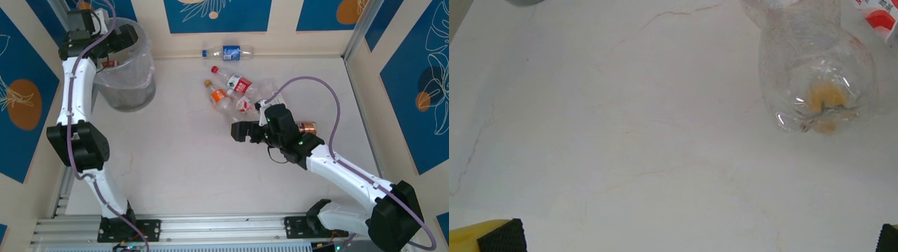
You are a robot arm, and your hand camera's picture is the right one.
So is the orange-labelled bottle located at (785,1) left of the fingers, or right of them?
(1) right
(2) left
1
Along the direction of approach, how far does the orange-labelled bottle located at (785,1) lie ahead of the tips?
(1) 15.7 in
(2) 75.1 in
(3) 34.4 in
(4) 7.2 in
4
